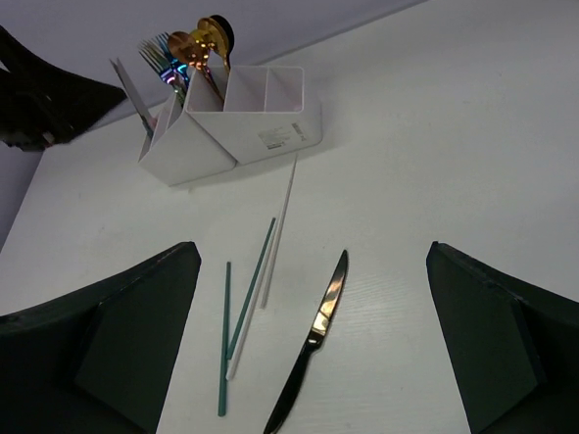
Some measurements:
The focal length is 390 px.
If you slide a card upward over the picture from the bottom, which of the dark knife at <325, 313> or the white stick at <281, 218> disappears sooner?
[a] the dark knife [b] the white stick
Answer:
[a]
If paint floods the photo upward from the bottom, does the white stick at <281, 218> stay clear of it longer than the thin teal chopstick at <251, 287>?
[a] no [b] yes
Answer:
[b]
